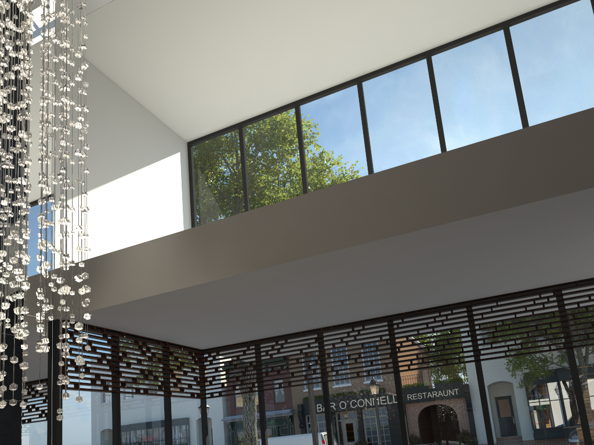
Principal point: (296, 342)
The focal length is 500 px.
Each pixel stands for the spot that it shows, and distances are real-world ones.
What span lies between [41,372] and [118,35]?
12.2 ft

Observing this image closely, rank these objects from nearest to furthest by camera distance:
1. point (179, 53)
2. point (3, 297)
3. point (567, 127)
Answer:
point (567, 127) → point (3, 297) → point (179, 53)

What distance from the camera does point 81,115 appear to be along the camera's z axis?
352 cm

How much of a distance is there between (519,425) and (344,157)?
377cm

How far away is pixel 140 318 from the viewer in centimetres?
488

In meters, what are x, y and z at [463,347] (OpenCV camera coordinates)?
(1.77, 0.06, 5.30)

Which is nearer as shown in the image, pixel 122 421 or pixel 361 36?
pixel 122 421

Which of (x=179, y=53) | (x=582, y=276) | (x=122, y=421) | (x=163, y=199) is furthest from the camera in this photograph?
(x=163, y=199)

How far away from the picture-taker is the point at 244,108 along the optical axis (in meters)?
6.73

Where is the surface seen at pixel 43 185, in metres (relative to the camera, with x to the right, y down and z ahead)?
(-1.43, -0.89, 2.83)

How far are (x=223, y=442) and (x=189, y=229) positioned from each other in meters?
3.16

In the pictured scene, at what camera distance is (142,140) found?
6.38m

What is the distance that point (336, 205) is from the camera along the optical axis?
3.63 m

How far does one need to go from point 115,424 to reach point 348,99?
4.84 meters

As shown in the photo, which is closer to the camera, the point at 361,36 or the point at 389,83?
the point at 361,36

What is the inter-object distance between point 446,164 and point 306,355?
3137mm

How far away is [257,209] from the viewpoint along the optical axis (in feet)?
12.8

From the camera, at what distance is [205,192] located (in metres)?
7.12

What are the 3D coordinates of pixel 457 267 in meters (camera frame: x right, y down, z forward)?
(1.35, -0.63, 4.21)

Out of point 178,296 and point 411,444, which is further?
point 411,444

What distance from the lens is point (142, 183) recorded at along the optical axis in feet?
20.4

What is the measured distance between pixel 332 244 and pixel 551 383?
113 inches

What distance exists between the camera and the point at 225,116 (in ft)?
22.5
